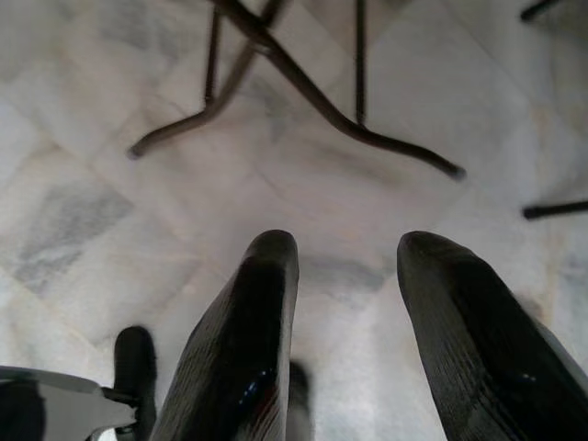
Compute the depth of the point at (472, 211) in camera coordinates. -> 681 mm
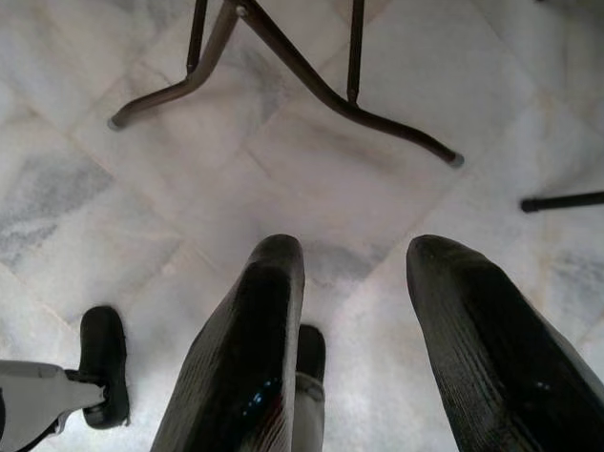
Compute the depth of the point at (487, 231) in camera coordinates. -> 662 mm
